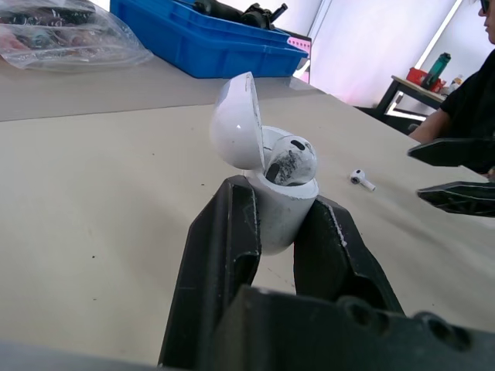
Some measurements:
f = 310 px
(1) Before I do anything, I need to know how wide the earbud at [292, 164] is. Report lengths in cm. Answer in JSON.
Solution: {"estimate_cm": 1.2}
